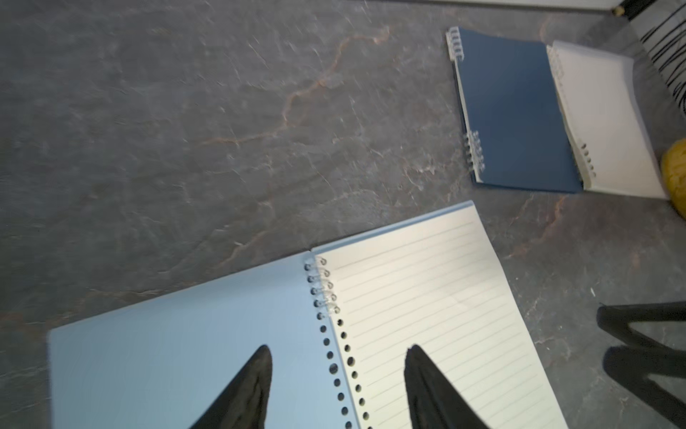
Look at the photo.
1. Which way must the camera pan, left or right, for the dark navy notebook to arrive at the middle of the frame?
Right
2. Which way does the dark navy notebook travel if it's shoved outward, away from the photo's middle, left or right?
Right
